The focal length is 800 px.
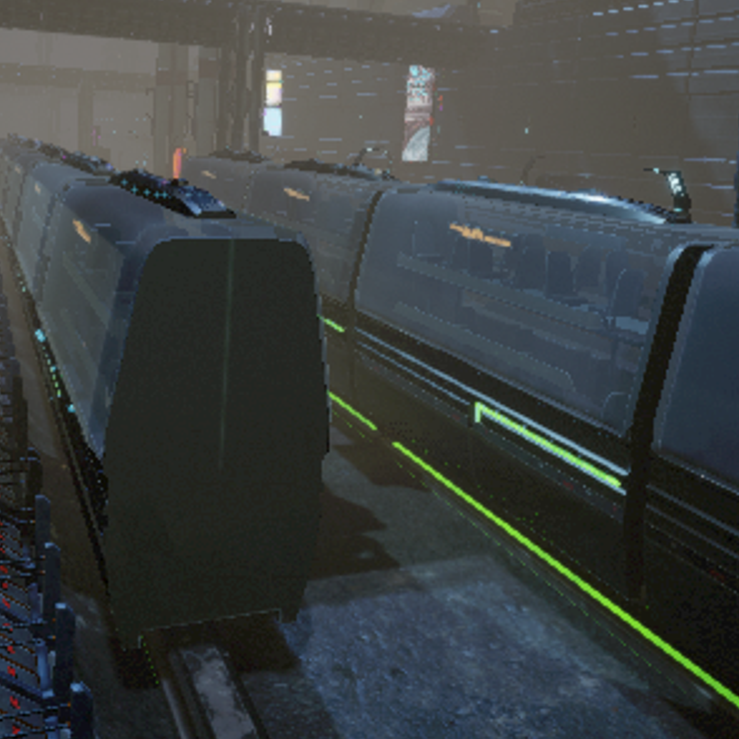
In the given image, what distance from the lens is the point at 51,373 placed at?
46.9 ft

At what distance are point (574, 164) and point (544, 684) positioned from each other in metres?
29.0

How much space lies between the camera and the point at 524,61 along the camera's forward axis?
38958 millimetres

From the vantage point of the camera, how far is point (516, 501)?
1398 centimetres

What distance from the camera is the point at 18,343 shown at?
23.1m

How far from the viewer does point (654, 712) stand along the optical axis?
11768 millimetres

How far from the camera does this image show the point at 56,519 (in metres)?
13.4

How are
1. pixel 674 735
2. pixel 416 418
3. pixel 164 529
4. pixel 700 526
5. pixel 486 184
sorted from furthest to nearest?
1. pixel 416 418
2. pixel 486 184
3. pixel 674 735
4. pixel 700 526
5. pixel 164 529

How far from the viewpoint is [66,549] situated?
12.6m

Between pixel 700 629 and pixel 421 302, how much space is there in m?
9.34

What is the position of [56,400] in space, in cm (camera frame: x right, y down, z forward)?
(-548, 52, 1368)

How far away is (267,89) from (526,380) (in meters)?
27.4

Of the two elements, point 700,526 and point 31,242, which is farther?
point 31,242

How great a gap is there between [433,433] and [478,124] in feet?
101

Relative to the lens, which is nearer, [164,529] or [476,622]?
[164,529]

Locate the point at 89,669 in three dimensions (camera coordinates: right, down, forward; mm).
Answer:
(-3424, 3536, 10025)

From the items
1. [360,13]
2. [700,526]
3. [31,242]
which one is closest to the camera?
[700,526]

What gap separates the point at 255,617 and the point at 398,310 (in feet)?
22.8

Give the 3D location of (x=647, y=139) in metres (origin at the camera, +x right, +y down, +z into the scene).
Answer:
(11.04, -9.51, 33.35)

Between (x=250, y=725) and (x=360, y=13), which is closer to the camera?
(x=250, y=725)

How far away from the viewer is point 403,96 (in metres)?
48.8

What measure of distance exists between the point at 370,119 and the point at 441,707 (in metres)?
47.0

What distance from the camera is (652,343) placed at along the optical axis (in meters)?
11.1
